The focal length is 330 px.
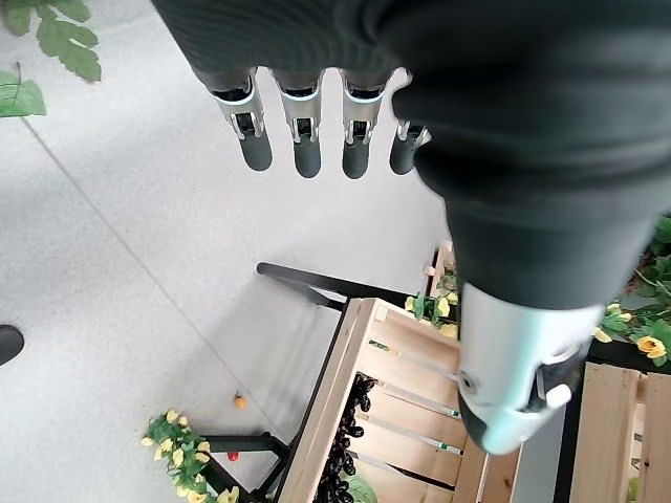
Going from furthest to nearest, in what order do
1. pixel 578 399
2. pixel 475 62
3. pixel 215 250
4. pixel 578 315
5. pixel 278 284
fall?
1. pixel 278 284
2. pixel 215 250
3. pixel 578 399
4. pixel 578 315
5. pixel 475 62

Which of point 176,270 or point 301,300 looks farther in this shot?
point 301,300

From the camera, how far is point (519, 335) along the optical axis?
7.9 centimetres

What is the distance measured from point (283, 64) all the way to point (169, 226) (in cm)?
79.8

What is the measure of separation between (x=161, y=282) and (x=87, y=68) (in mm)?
451

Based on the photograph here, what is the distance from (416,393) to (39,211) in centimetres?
81.9

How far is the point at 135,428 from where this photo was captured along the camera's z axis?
0.716 metres

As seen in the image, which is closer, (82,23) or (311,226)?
(82,23)

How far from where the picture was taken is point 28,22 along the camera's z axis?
55.9 centimetres

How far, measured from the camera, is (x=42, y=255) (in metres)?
0.613

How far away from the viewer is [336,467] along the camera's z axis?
22.34 inches

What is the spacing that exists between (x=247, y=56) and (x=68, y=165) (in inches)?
30.35

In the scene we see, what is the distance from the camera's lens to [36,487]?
0.594 metres

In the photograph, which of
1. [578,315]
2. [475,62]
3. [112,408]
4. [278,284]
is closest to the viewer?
[475,62]

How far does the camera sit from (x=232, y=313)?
88.7cm

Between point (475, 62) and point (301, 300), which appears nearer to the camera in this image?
point (475, 62)

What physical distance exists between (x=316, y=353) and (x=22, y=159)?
863 mm

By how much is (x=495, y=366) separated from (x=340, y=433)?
0.545m

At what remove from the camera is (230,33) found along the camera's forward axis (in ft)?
0.240

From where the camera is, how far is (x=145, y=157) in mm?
733

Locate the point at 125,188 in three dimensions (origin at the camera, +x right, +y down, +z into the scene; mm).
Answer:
(-467, -176, 707)

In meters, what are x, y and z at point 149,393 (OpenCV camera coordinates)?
(-0.434, 0.277, 0.738)

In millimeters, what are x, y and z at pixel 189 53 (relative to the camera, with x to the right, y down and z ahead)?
(-41, -57, 87)
